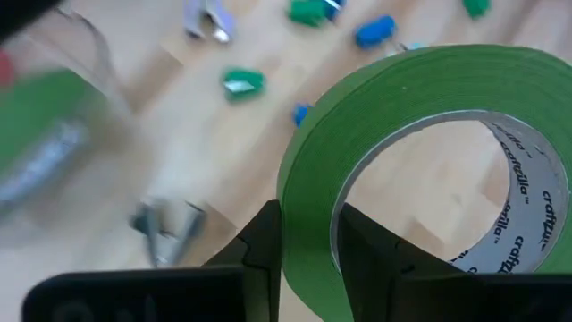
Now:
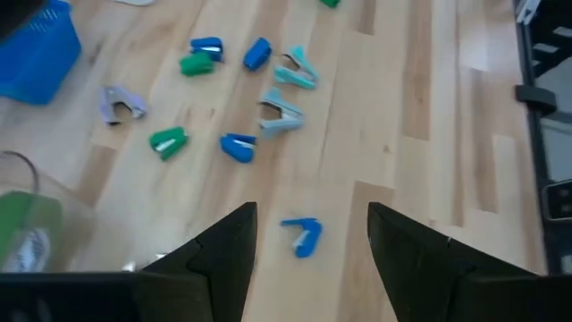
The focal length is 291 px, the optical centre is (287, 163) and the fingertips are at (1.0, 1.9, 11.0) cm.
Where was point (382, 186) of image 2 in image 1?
[433, 234]
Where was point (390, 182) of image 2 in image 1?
[445, 234]
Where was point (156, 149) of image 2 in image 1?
[225, 85]
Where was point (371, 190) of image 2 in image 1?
[422, 233]
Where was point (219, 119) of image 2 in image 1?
[304, 84]
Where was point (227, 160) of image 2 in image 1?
[294, 131]
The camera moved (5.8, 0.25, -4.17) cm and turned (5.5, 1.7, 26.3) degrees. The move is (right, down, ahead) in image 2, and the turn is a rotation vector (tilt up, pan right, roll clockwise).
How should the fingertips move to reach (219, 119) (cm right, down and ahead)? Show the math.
In image 1: (304, 84)
Lens distortion: small
With the camera's turn undone = (304, 84) rotated by (-5.5, -1.7, -26.3) degrees = (266, 115)
Shift in x = 266 - 219 = 47 px
Pixels from centre = 266 - 287 = -21 px
Depth = (focal length × move right - pixels from centre × move ahead) / shift = (291 × 5.8 - (-21) × (-4.17)) / 47 = (1687.8 - 87.57) / 47 = 1600.23 / 47 = 34.0 cm
Right of the camera = (x - centre x) × depth / focal length = (219 - 287) × 34.0 / 291 = -7.9 cm
Down from the camera = (y - centre y) × depth / focal length = (119 - 163) × 34.0 / 291 = -5.1 cm
From the fingertips = (right, down, depth) - fingertips = (-7.9, -5.1, 34.0) - (1.0, 1.9, 11.0) = (-8.9, -7.0, 23.0) cm
Between the fingers? no
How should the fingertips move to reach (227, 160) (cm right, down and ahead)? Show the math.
In image 1: (294, 131)
Lens distortion: small
With the camera's turn undone = (294, 131) rotated by (-5.5, -1.7, -26.3) degrees = (277, 160)
Shift in x = 277 - 227 = 50 px
Pixels from centre = 277 - 287 = -10 px
Depth = (focal length × move right - pixels from centre × move ahead) / shift = (291 × 5.8 - (-10) × (-4.17)) / 50 = (1687.8 - 41.7) / 50 = 1646.1 / 50 = 32.9 cm
Right of the camera = (x - centre x) × depth / focal length = (227 - 287) × 32.9 / 291 = -6.8 cm
Down from the camera = (y - centre y) × depth / focal length = (160 - 163) × 32.9 / 291 = -0.3 cm
From the fingertips = (right, down, depth) - fingertips = (-6.8, -0.3, 32.9) - (1.0, 1.9, 11.0) = (-7.8, -2.2, 21.9) cm
Between the fingers? no
